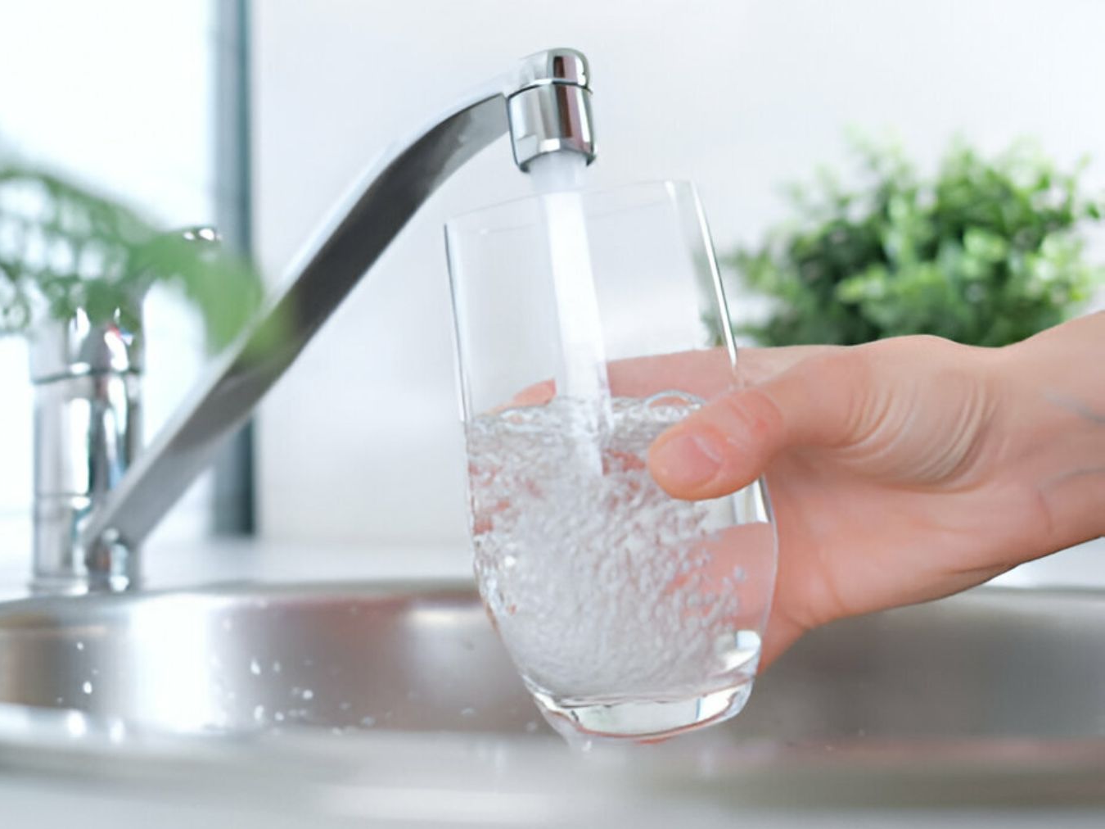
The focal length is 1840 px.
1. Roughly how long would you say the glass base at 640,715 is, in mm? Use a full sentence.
In the real world, the longest dimension of the glass base at 640,715 is about 43 millimeters.
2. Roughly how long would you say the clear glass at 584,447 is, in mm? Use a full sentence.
In the real world, the longest dimension of the clear glass at 584,447 is about 118 millimeters.
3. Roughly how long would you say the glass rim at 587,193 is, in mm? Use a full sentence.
In the real world, the longest dimension of the glass rim at 587,193 is about 57 millimeters.
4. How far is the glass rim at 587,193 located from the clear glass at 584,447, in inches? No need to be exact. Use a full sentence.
Between the glass rim at 587,193 and the clear glass at 584,447, the distance is 2 inches.
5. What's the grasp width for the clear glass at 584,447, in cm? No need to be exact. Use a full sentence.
The span of the clear glass at 584,447 from edge to edge is 6 centimeters.
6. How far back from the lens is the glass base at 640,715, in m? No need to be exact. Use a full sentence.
The camera sees the glass base at 640,715 at a depth of 0.40 meters.
